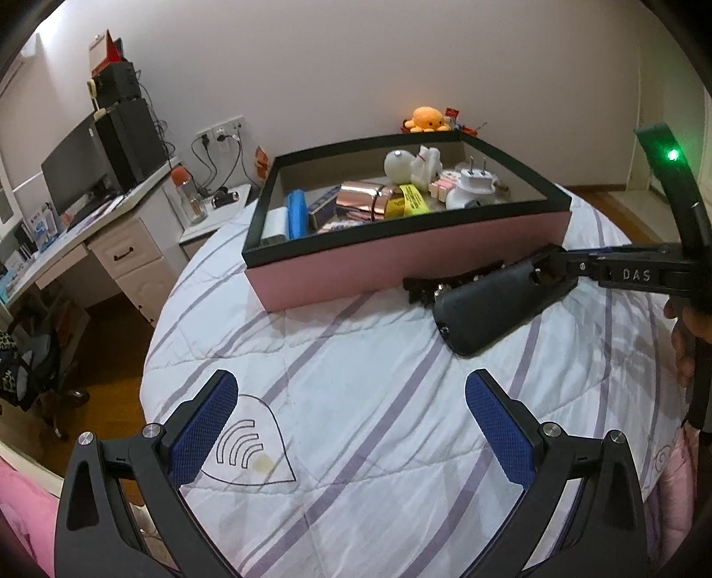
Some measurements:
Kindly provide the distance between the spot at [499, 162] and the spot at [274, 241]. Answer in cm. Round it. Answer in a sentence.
Going straight from the spot at [499, 162] to the spot at [274, 241] covers 27 centimeters.

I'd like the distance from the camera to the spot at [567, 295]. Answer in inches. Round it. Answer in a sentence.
From where the picture was taken, the spot at [567, 295] is about 7 inches away.

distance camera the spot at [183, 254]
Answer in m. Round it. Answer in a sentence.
From the viewpoint of this photo, the spot at [183, 254] is 0.99 meters away.

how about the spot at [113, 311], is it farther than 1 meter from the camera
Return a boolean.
true

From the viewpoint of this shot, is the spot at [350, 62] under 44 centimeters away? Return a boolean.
false

